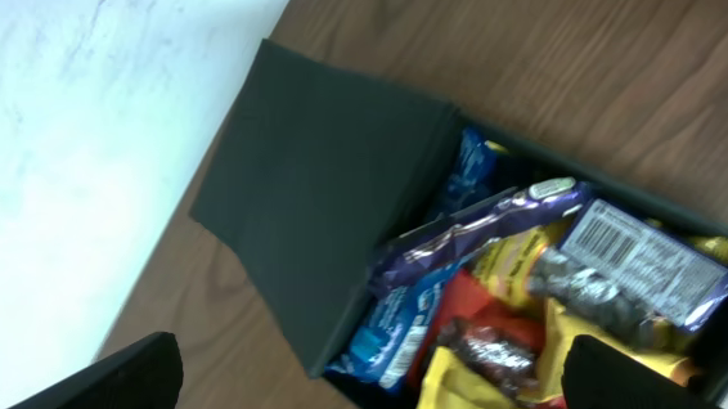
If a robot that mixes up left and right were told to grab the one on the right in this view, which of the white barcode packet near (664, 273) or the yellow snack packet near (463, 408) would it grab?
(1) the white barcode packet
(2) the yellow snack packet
2
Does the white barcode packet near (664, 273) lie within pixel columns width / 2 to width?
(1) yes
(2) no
1
